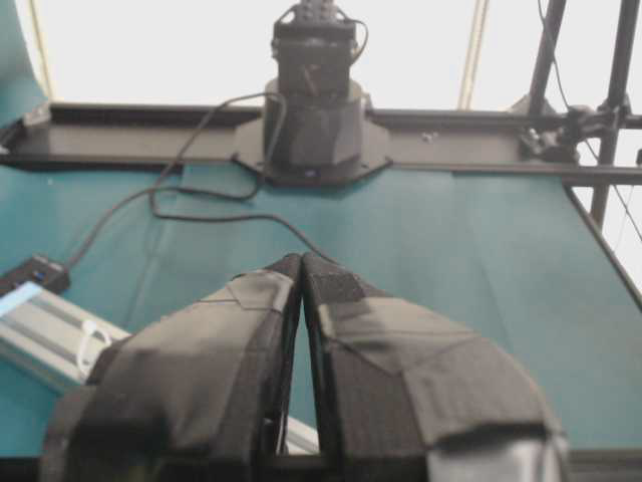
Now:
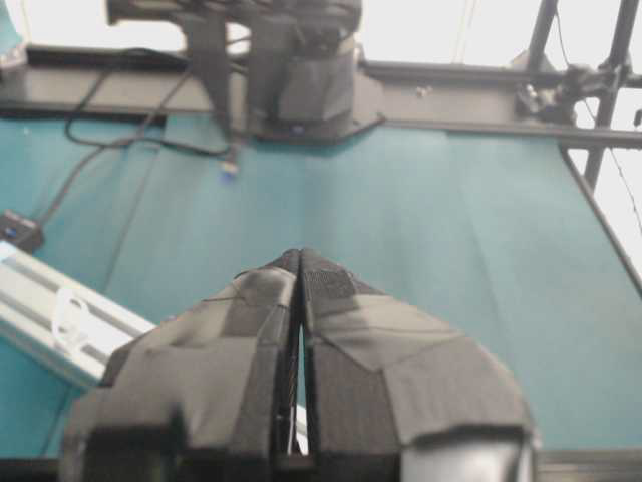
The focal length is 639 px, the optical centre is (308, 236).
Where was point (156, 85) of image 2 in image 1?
[174, 138]
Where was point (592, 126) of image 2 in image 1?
[595, 164]
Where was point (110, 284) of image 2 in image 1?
[132, 320]
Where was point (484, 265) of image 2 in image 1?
[493, 297]
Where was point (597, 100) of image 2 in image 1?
[598, 140]
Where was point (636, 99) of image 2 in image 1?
[637, 139]
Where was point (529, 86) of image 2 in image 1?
[531, 129]
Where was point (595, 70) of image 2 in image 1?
[594, 111]
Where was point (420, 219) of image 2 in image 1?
[430, 255]
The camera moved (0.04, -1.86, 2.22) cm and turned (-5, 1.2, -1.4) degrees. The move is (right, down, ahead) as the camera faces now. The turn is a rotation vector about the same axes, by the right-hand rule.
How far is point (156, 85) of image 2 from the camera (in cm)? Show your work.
In image 1: (174, 138)
Lens distortion: small
Without the rotation = (174, 138) rotated by (5, -1.2, 1.4) degrees = (161, 76)
Shift in y = 76 - 85 = -9 px, too small to triangulate
Estimated depth: about 83.9 cm
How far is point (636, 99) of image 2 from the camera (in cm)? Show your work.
In image 1: (637, 139)
Lens distortion: small
Without the rotation = (637, 139) rotated by (5, -1.2, 1.4) degrees = (628, 90)
Shift in y = 90 - 99 = -9 px, too small to triangulate
Estimated depth: about 88.5 cm
